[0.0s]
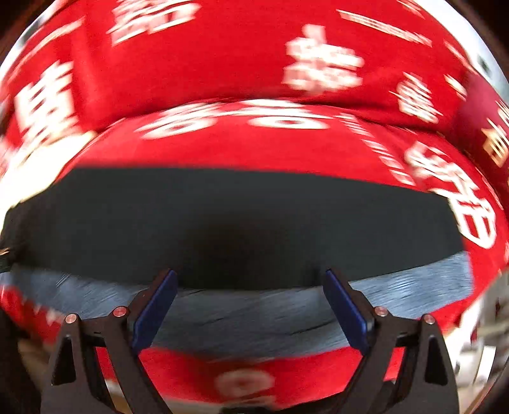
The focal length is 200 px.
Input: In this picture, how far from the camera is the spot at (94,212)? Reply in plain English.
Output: Estimated at 16.5 cm.
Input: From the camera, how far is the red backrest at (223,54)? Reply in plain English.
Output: 30.6 cm, roughly.
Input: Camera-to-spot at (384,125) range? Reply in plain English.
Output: Maybe 37.9 cm.
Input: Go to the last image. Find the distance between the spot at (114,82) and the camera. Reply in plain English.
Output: I'd estimate 31.1 cm.
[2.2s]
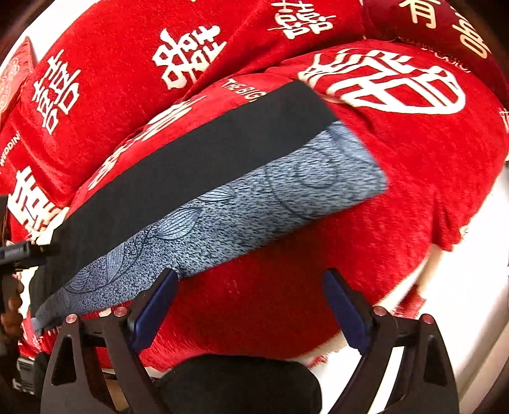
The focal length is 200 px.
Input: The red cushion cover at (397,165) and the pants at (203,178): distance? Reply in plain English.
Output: They're about 17.0 cm apart.
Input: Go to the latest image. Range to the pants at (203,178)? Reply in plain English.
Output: Approximately 14.8 cm.
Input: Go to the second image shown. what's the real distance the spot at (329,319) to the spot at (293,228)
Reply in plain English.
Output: Looks like 6.3 cm.
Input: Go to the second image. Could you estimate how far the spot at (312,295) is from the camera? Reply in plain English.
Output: It's about 10.8 cm away.
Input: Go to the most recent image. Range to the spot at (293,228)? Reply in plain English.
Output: It's roughly 12.6 cm from the lens.
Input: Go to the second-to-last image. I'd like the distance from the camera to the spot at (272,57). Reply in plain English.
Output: Maybe 31.4 cm.
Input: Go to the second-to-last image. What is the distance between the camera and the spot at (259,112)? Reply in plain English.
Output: 34.2 cm from the camera.
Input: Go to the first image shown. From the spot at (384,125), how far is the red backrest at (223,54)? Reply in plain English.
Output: Somewhere around 42.3 cm.
